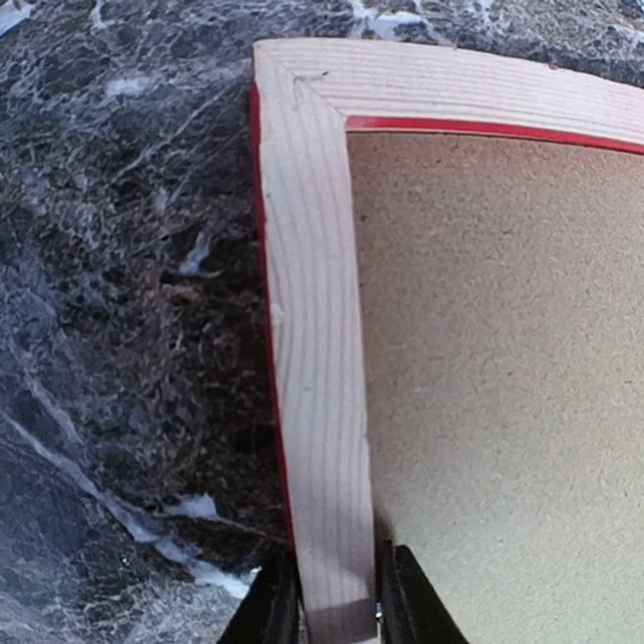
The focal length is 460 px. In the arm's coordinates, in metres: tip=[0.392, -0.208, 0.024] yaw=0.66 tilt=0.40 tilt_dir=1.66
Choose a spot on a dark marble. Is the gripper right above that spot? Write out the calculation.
Dark marble: at (90, 369)
Where the gripper would land: (338, 567)
Offset right in the picture ~ -0.050 m
Offset up in the picture ~ 0.046 m
Picture right, in the arm's axes = (cos(yaw), sin(yaw)) = (cos(0.66), sin(0.66)) = (0.790, 0.613)
Picture up, in the arm's axes = (-sin(yaw), cos(yaw)) = (-0.613, 0.790)
Move = offset right * picture right + offset up * picture up = -0.050 * (0.790, 0.613) + 0.046 * (-0.613, 0.790) = (-0.068, 0.006) m
Target = tip + move = (0.392, -0.208) + (-0.068, 0.006) = (0.324, -0.202) m
Length of the move = sqrt((-0.068)**2 + 0.006**2) = 0.068 m
Lined up (within 0.02 m)? 0.068 >= 0.02, so no
